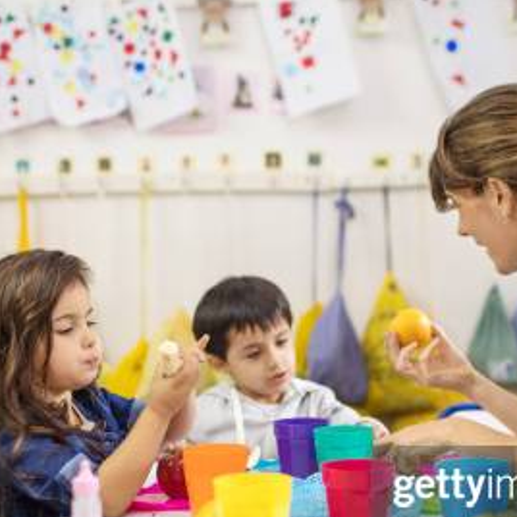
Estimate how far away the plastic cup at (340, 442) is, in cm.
170.3
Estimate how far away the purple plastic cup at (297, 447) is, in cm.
178.9
